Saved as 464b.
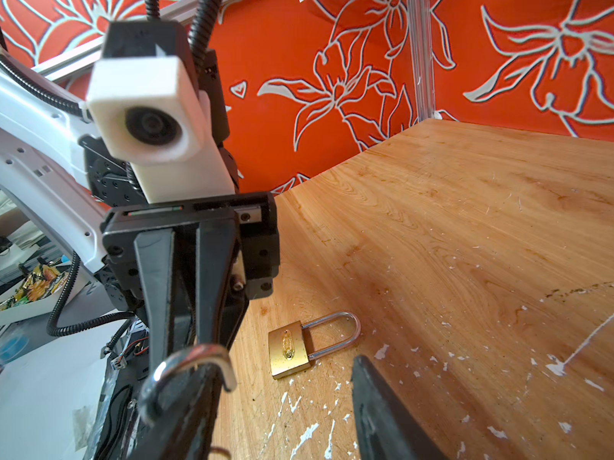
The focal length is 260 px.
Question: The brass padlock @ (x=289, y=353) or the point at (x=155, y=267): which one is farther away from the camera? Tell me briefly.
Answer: The brass padlock @ (x=289, y=353) is the farther one.

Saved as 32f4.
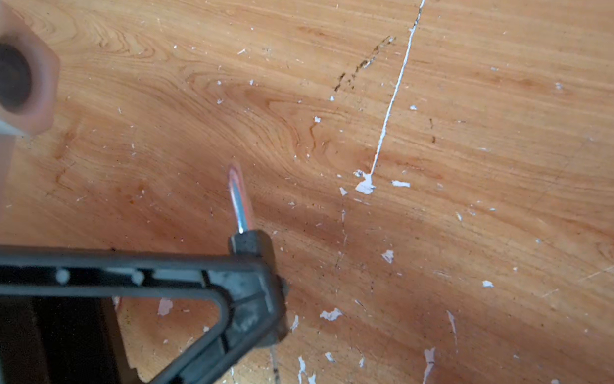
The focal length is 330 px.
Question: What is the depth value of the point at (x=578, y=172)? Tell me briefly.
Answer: Somewhere near 19.4 cm.

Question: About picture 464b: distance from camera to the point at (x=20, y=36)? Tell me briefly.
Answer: Around 44.2 cm.

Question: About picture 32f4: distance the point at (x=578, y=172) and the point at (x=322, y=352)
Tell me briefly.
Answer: roughly 16.7 cm

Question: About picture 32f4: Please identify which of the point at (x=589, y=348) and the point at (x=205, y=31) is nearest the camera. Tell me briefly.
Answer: The point at (x=589, y=348), by the look of it.

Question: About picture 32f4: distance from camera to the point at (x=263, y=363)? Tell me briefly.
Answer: Estimated at 17.3 cm.

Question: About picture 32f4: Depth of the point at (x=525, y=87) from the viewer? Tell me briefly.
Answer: It's roughly 22.2 cm from the lens.

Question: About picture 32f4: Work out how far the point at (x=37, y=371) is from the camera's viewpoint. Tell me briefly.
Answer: Roughly 7.2 cm.

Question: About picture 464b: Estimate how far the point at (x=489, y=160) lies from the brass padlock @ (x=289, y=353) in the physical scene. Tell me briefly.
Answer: Straight line: 47.9 cm.

